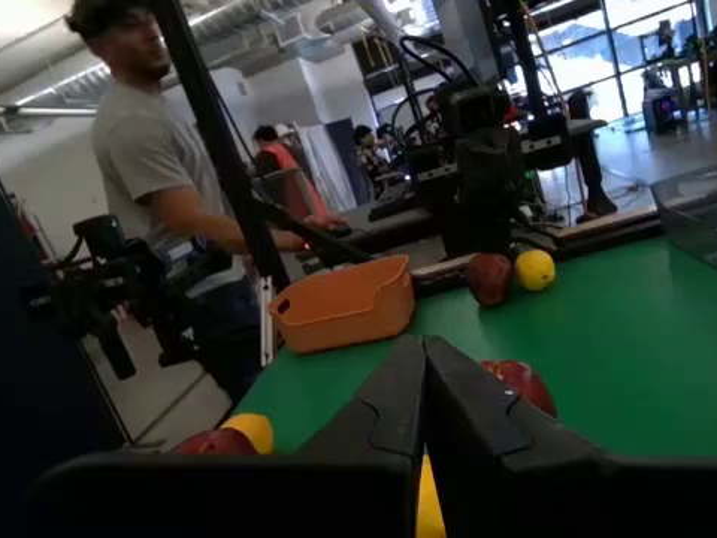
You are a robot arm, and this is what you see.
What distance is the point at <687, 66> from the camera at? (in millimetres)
4368 millimetres.
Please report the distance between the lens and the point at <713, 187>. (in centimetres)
64 centimetres.
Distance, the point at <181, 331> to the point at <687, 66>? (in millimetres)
5242 millimetres.
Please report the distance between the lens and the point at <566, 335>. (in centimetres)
51 centimetres.
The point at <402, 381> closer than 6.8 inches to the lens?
Yes.
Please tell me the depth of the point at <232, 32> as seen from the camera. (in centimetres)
447 centimetres.
